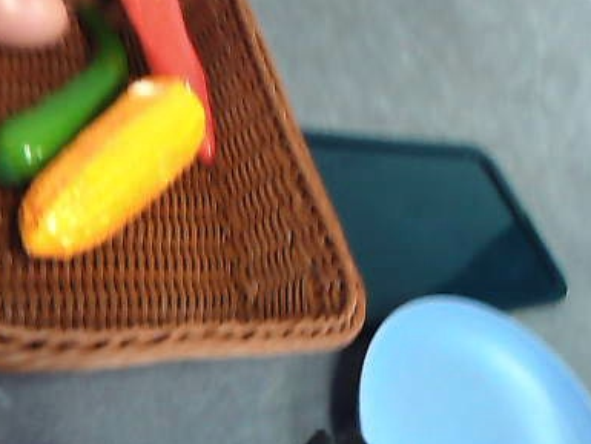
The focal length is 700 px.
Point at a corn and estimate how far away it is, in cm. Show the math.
Location: (132, 152)
Edges: (76, 136), (144, 208)
Size in pixels = √((144 − 76)² + (208 − 136)²) = 99 px
True size ≈ 4.6 cm
Distance from the camera = focal length × true size / size in pixels = 700 × 4.6 / 99 = 32.5 cm
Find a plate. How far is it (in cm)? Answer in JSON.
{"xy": [484, 424], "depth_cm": 44.1}
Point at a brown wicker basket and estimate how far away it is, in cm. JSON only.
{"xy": [238, 265], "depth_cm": 39.4}
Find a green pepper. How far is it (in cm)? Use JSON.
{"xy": [23, 145], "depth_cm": 32.8}
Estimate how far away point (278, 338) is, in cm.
31.4
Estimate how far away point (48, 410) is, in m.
0.308
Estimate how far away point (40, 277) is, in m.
0.330
